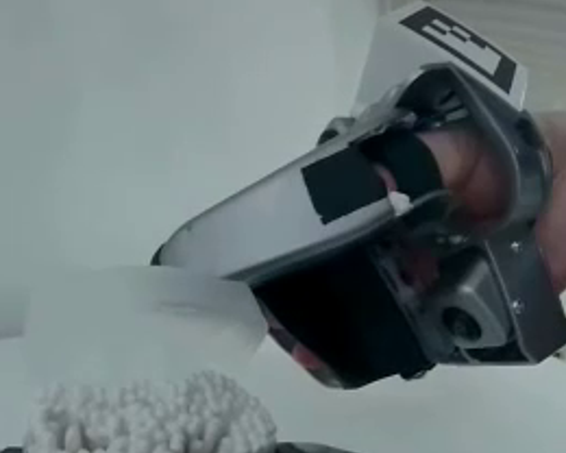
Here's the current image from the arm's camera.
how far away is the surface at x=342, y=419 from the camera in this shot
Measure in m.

About 0.253 m.

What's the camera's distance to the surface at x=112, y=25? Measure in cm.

About 36.1 cm.

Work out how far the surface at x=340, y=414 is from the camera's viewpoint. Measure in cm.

About 25.7 cm.

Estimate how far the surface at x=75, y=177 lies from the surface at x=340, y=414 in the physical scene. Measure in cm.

About 37.2 cm.

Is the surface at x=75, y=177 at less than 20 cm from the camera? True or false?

False.

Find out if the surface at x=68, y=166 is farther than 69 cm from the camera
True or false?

False.

